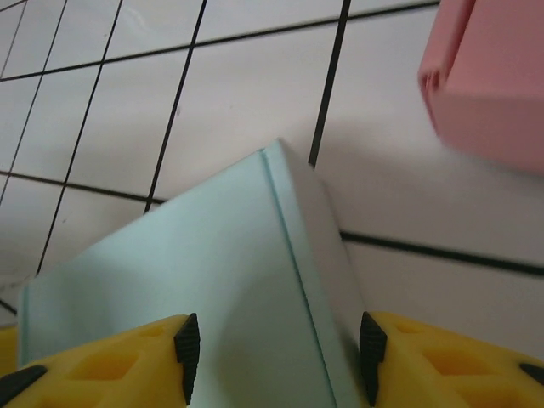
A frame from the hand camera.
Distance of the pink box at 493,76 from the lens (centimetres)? 7.9 cm
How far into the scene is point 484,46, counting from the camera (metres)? 0.081 m
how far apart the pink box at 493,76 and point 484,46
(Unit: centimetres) 0.9 cm
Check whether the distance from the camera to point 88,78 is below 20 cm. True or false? false
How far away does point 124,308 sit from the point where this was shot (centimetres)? 12.6 cm
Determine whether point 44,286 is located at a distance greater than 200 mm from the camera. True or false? false
